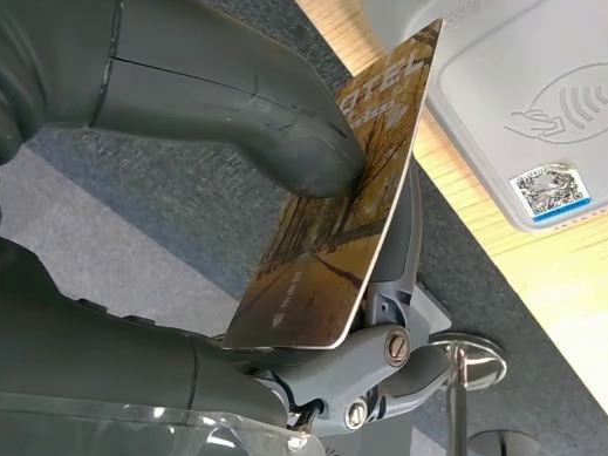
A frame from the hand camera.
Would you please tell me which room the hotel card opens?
I'm afraid the photo can't show which room, if any, the card opens.

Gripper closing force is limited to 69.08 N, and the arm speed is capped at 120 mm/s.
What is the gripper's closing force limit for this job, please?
69.08 N.

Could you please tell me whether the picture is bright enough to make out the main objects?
Yes, the scene is bright enough to see the main objects clearly.

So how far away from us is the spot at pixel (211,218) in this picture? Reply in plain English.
Estimated at 1.43 metres.

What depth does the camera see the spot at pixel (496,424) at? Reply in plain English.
That's 1.97 metres.

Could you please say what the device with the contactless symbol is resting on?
A light wooden surface.

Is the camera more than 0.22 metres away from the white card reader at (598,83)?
No

